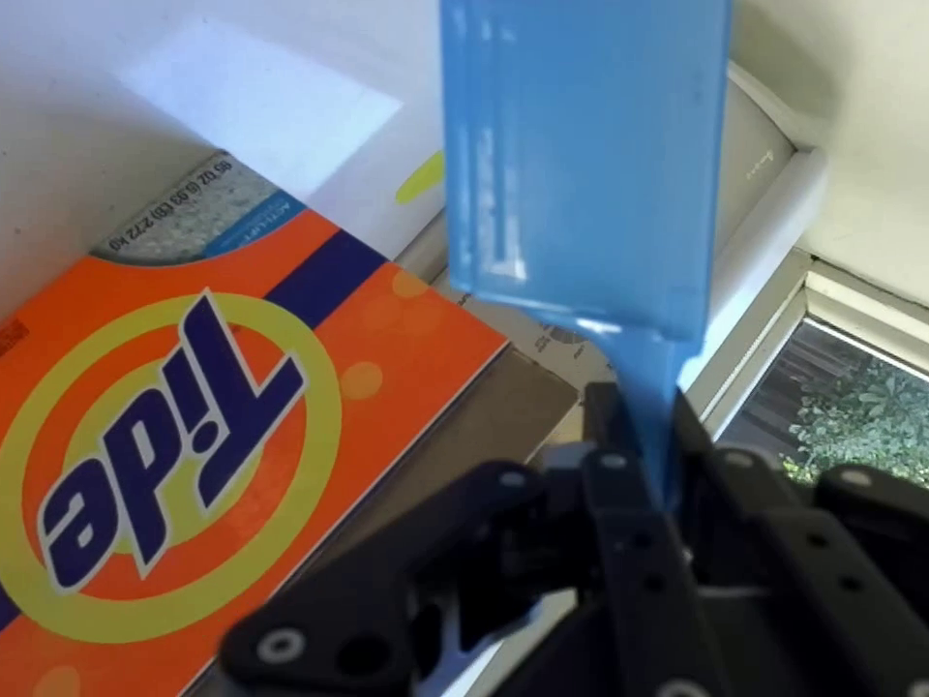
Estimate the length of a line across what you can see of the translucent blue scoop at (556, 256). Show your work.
True span ≈ 5.5 cm
Edges: (449, 256), (712, 256)
Apparent span = 712 − 449 = 263 px
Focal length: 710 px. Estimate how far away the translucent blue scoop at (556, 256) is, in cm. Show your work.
Depth = focal length × true span / apparent span = 710 × 5.5 / 263 = 14.8 cm
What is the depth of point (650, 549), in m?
0.09
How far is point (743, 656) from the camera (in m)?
0.09
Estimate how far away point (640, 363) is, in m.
0.15
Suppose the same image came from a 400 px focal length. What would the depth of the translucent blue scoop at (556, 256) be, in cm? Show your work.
Depth = focal length × true span / apparent span = 400 × 5.5 / 263 = 8.4 cm
